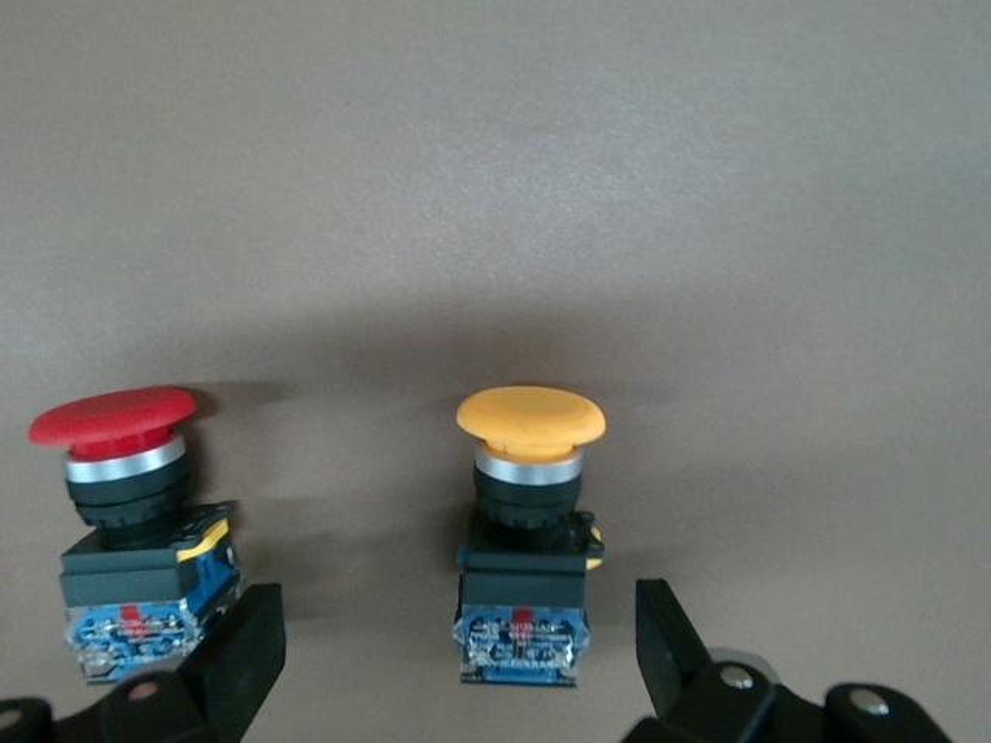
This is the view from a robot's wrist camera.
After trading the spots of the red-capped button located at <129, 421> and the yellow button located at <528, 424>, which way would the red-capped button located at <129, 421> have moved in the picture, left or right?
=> right
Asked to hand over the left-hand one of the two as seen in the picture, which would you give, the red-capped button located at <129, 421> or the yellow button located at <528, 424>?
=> the red-capped button
